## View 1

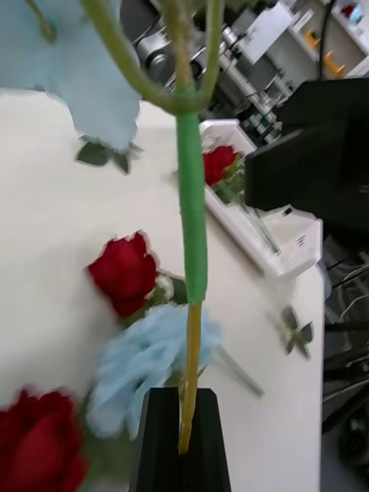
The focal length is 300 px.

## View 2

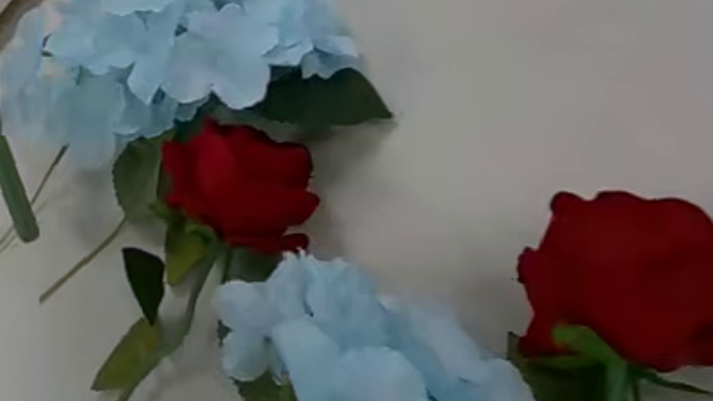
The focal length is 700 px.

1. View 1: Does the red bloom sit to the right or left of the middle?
left
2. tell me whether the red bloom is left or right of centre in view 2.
left
